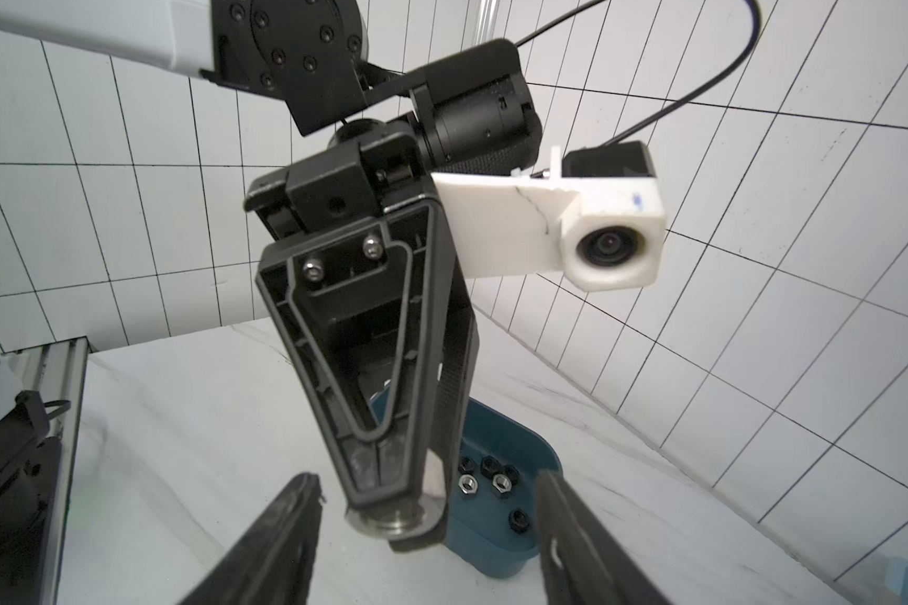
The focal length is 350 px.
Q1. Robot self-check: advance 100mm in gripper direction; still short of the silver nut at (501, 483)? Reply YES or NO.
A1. YES

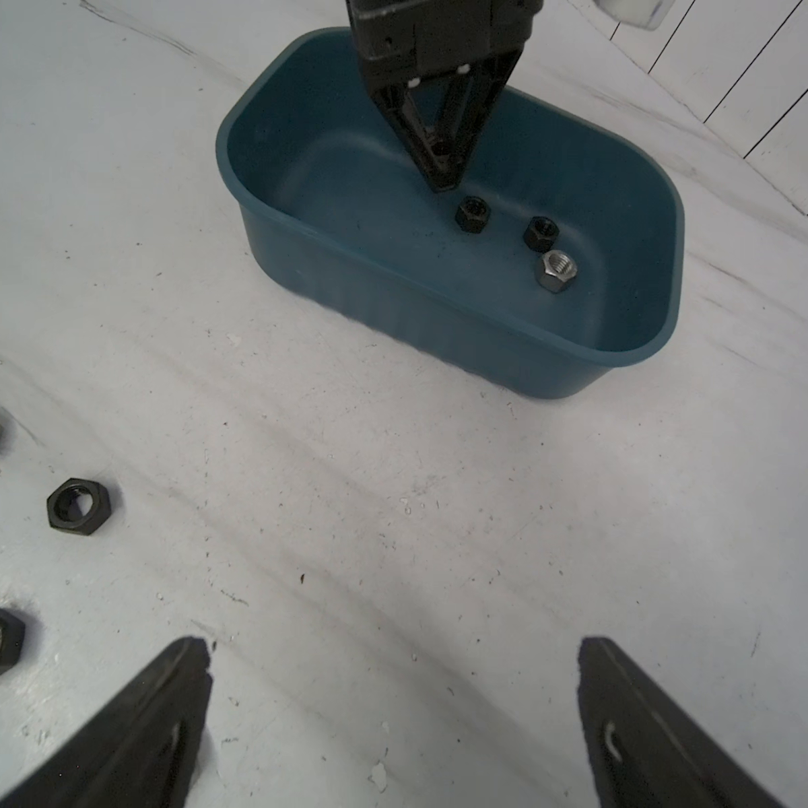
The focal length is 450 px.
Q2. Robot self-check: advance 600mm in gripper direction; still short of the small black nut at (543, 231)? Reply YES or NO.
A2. NO

